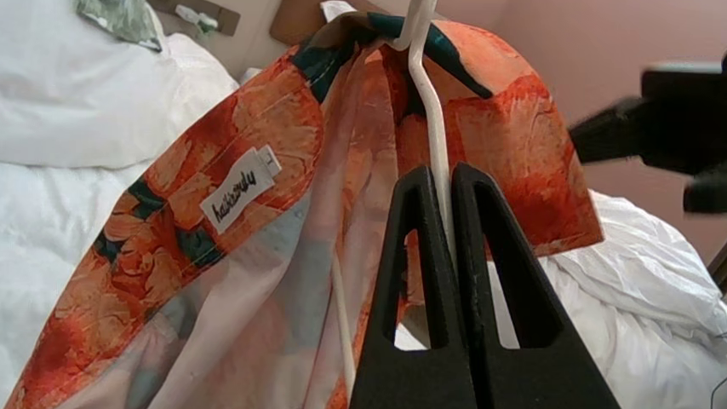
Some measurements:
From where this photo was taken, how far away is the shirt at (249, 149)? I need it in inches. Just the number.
7.9
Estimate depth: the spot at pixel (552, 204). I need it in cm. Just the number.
19.2
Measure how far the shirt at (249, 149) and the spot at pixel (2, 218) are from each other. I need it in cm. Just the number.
72.9
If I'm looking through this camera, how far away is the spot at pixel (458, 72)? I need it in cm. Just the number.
17.9
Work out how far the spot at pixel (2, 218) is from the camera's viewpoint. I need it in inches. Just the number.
30.4
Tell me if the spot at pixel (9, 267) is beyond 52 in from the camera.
no
